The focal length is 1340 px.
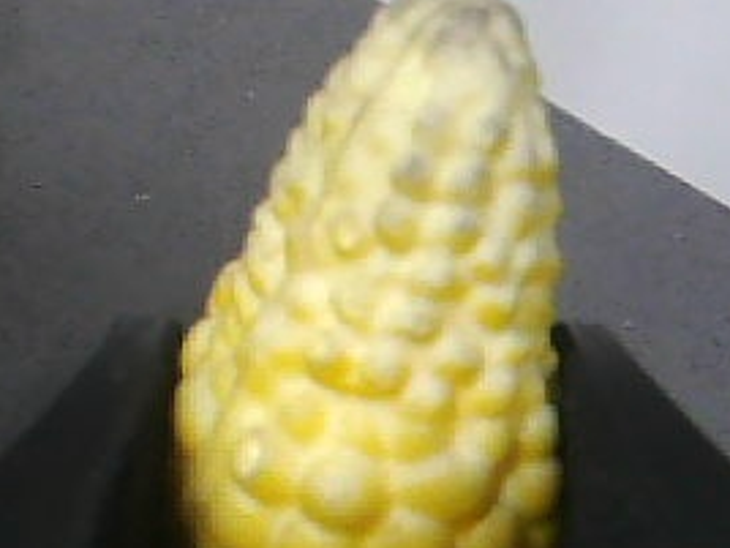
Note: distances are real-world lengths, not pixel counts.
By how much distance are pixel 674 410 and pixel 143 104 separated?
0.75 metres

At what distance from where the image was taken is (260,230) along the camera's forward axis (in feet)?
0.37

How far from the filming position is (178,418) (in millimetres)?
111

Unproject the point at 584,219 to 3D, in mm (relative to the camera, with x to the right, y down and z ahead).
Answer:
(135, -33, 840)

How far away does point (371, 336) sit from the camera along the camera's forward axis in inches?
4.03

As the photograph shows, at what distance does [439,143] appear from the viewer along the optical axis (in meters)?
0.10

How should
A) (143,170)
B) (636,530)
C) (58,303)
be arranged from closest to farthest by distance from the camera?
1. (636,530)
2. (58,303)
3. (143,170)

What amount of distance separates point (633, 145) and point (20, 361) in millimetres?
428

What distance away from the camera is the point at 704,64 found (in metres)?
0.83

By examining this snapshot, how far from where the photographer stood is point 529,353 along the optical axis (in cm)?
10.7

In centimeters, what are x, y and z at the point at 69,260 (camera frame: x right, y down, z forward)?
(-15.8, -0.7, 73.0)

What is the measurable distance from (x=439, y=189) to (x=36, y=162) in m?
0.70

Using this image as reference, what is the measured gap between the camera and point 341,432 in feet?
0.33

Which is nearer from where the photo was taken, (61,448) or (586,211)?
(61,448)

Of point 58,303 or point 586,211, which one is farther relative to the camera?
point 586,211

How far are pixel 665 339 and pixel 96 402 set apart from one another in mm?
702

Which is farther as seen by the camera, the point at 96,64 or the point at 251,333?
the point at 96,64

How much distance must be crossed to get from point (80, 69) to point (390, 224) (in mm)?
774

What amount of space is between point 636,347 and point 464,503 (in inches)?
26.93

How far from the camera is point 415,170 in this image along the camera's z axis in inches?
4.10

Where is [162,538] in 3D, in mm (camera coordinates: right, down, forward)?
(-16, 20, 110)

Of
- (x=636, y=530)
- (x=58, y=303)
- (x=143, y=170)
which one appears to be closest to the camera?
(x=636, y=530)

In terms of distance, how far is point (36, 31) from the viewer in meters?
0.86
